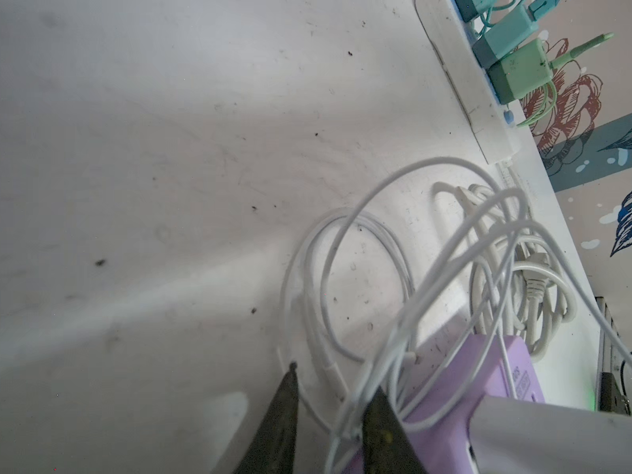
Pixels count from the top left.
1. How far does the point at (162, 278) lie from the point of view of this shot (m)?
Close to 0.086 meters.
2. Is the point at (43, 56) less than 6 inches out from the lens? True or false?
True.
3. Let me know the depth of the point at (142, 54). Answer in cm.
About 9.7 centimeters.
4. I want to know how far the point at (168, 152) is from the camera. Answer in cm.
Roughly 9.5 centimeters.
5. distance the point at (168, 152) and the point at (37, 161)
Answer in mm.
Just about 32 millimeters.
